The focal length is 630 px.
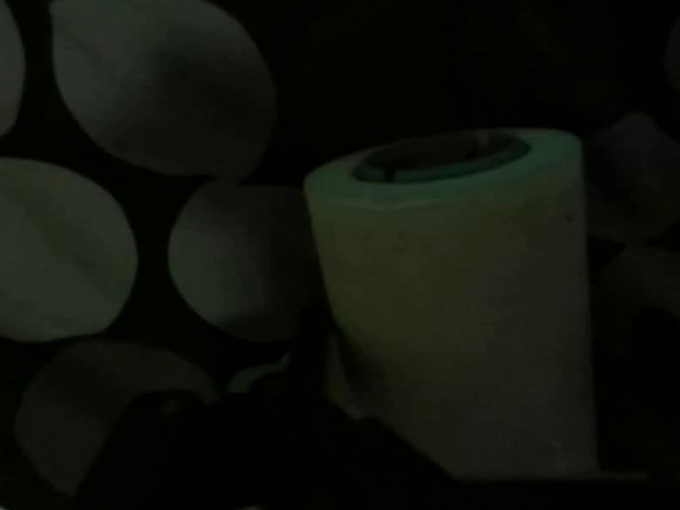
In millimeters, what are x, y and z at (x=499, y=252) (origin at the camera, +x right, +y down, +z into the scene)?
(31, 0, 122)

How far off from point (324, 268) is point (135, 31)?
7.3 centimetres

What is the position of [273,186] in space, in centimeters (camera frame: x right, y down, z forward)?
(-1.7, -1.8, 16.1)

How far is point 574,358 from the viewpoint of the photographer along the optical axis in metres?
0.138

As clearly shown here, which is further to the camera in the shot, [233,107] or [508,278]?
[233,107]

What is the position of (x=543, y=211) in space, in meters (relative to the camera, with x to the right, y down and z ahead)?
(0.040, -0.009, 0.123)

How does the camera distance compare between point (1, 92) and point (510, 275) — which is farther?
point (1, 92)

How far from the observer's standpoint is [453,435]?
0.136 meters

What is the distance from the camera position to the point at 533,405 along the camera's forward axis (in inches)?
5.33

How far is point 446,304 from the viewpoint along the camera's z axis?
0.126 meters

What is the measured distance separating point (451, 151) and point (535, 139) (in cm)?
1.9

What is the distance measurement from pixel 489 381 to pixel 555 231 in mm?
34

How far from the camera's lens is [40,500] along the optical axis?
182 millimetres

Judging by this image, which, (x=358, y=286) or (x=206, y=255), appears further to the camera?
(x=206, y=255)

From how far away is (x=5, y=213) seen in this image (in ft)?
0.530

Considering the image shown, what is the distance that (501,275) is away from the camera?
124 millimetres

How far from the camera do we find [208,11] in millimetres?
151

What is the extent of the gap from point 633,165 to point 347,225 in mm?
82

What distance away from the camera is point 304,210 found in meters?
0.163

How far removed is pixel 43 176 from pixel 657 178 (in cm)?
15.6

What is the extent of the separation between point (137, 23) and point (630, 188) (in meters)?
0.129
